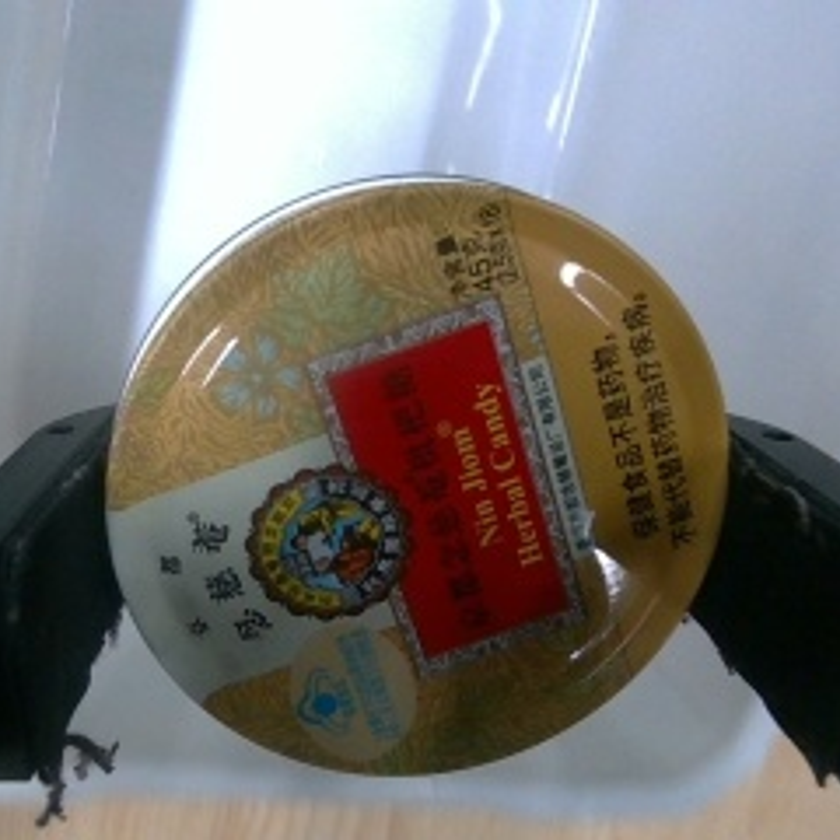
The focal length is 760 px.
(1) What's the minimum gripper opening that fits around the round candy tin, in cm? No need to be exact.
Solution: 7cm
